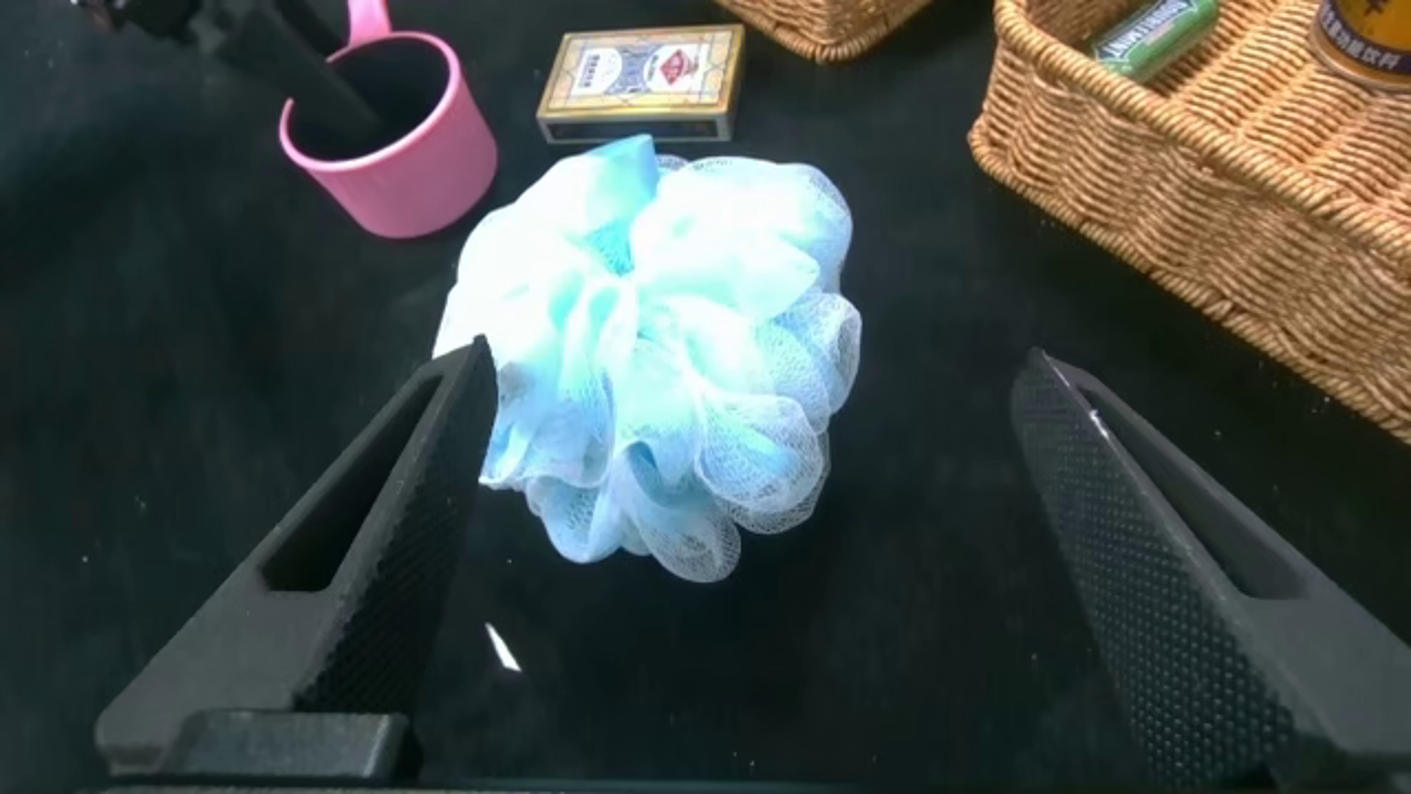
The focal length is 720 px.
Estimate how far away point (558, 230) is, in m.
0.211
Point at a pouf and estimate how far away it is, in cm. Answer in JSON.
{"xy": [662, 353], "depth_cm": 18.4}
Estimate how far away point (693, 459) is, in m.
0.186
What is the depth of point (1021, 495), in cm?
24.8
